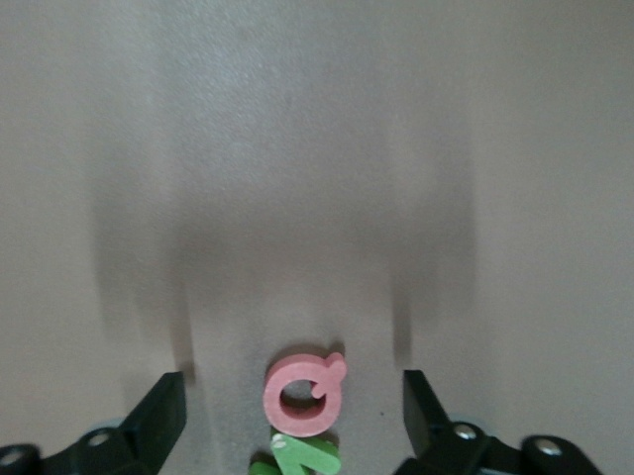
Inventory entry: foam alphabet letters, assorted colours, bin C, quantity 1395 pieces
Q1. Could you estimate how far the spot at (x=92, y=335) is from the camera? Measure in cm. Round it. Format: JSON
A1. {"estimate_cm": 15}

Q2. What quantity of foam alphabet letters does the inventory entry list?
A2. 1395 pieces

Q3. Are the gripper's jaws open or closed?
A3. The jaws are open, with a wide gap between them.

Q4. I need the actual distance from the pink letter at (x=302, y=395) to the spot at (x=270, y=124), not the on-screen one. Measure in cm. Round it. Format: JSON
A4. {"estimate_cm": 11}

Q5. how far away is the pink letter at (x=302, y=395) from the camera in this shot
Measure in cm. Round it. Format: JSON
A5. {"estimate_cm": 16}

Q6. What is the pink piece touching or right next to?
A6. It is right next to a green piece, which sits just below it in the photo.

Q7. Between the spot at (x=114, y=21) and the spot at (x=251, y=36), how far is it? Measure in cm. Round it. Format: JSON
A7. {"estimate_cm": 5}

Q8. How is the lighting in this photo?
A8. Dim, with soft shadows and a faint glare

